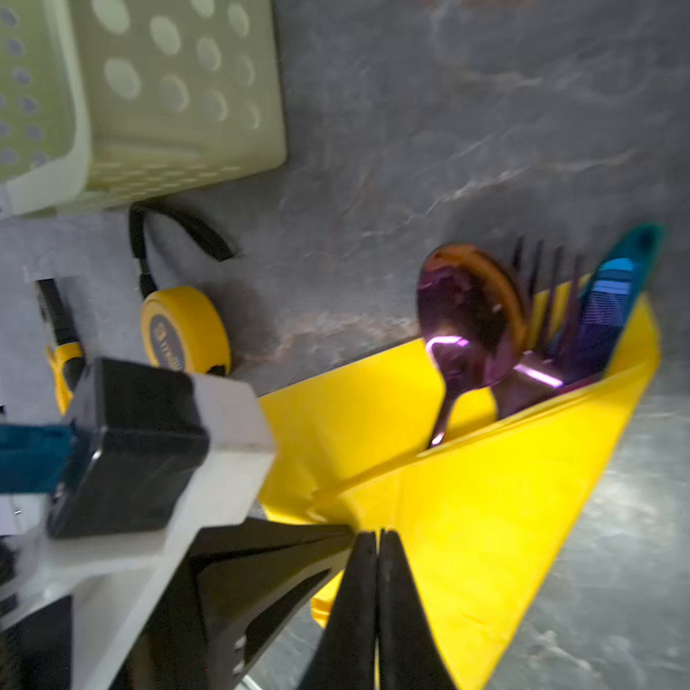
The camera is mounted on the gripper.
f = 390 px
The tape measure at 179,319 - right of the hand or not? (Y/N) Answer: N.
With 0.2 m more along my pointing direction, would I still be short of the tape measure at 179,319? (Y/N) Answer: N.
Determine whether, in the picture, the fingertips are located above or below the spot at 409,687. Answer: Above.
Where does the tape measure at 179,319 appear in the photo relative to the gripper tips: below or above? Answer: Above.
